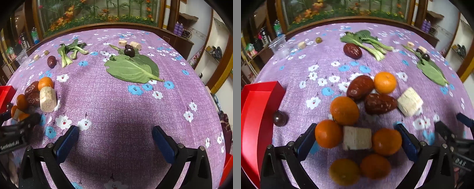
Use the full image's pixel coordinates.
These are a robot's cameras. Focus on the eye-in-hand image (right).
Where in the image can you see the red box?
(257, 116)

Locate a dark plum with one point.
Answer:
(279, 118)

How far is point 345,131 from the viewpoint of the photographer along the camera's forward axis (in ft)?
0.277

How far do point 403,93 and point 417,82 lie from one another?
0.091 m

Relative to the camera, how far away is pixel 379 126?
114 millimetres

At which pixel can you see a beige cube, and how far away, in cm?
[357, 138], 7.9 cm

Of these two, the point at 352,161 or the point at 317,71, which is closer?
the point at 352,161

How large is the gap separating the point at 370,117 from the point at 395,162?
7.4 cm

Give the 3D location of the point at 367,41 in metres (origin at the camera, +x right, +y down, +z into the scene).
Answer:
(0.032, -0.175, 0.236)

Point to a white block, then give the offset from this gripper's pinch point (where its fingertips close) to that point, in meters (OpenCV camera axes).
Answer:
[410, 101], offset (0.068, -0.030, -0.030)

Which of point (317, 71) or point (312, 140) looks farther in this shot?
point (317, 71)

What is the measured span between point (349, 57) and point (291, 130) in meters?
0.191

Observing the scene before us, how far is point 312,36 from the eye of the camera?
0.308 m

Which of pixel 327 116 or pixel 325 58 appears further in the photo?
pixel 325 58

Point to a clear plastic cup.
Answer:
[279, 46]

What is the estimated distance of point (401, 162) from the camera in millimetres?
84

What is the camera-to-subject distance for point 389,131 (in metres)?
0.085

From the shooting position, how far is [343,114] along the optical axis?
91 mm

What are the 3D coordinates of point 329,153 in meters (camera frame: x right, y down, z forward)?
(-0.035, 0.070, 0.094)

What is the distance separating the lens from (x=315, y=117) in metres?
0.119

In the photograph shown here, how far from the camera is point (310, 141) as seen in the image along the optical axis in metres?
0.078

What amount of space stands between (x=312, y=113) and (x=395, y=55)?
22.9 centimetres

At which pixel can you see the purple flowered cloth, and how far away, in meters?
(322, 69), 0.172 meters
